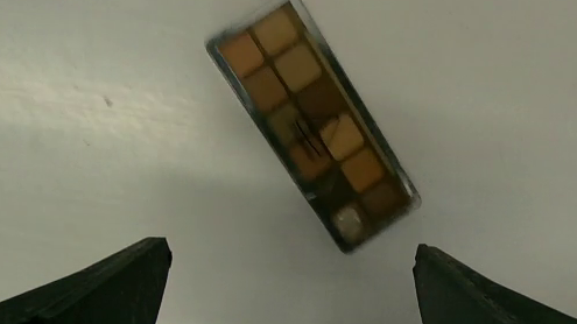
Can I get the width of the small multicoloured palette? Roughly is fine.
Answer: 2 in
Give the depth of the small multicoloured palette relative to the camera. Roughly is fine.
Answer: 9 in
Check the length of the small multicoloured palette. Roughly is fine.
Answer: 5 in
